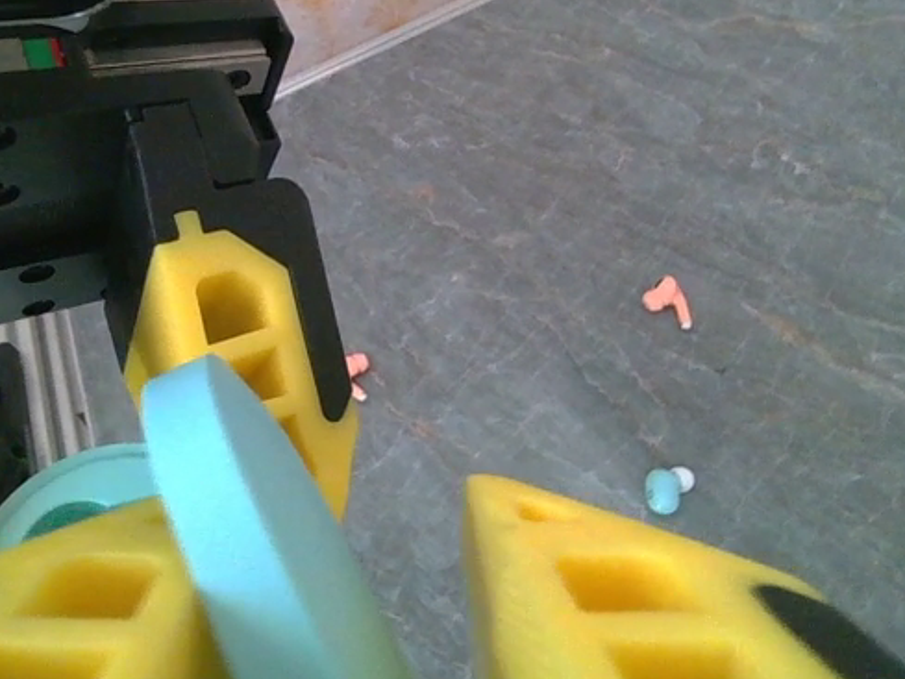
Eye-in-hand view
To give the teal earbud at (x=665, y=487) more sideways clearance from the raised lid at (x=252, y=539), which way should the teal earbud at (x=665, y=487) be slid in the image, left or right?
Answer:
right
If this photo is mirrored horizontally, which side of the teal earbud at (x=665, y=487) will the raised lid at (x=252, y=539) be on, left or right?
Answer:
right
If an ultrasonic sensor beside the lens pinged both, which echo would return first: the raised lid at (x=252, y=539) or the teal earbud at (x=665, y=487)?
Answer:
the raised lid
